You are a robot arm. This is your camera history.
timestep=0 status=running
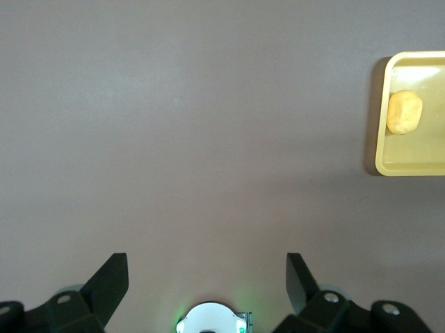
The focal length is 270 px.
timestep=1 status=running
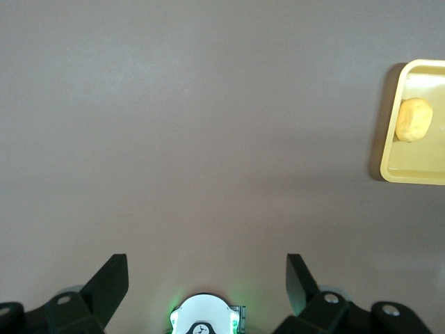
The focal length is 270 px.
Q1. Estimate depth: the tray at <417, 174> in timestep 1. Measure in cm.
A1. The tray at <417, 174> in timestep 1 sits about 63 centimetres away.

